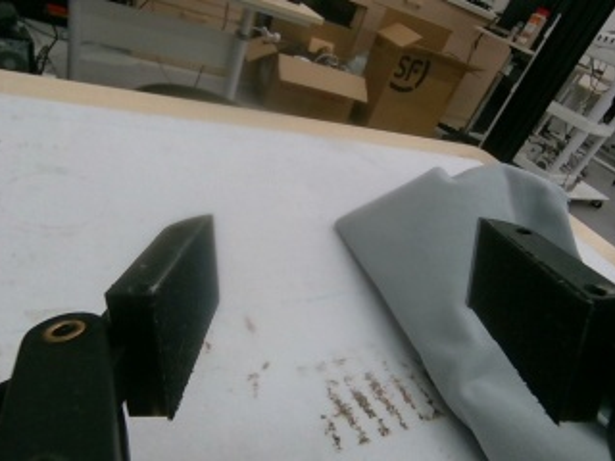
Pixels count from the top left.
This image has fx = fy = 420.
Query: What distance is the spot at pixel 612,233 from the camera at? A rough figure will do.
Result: Roughly 264 cm
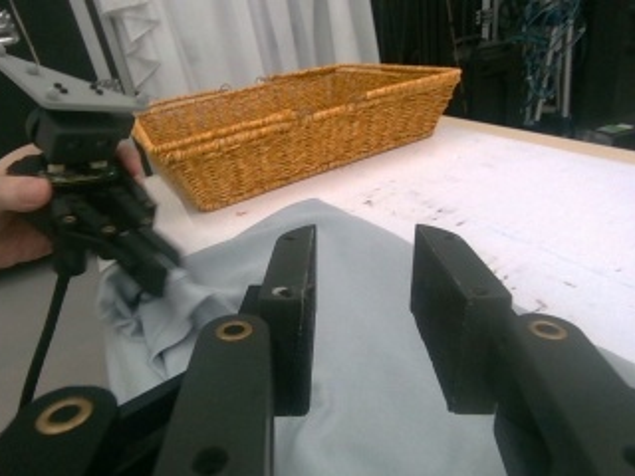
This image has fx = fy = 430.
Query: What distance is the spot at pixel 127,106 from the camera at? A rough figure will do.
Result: Roughly 29 cm
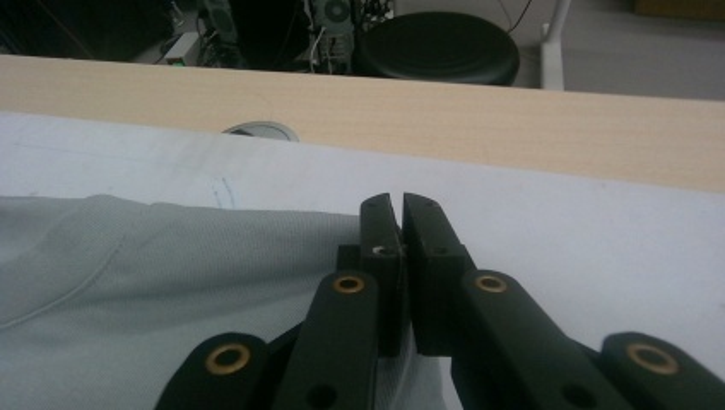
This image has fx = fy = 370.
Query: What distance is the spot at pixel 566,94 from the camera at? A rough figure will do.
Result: Roughly 21 cm
